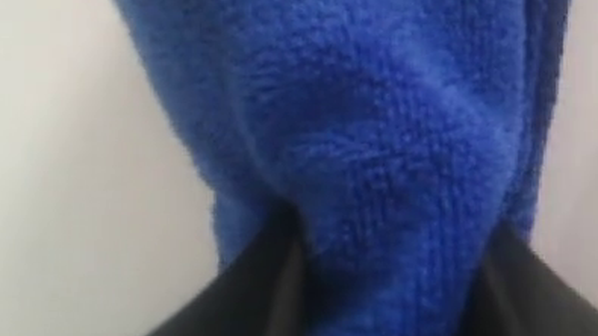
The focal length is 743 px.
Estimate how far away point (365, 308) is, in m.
0.097
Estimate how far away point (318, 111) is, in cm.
9.6
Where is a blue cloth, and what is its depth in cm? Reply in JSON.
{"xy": [357, 73], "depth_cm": 9.4}
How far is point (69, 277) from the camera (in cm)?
15.3
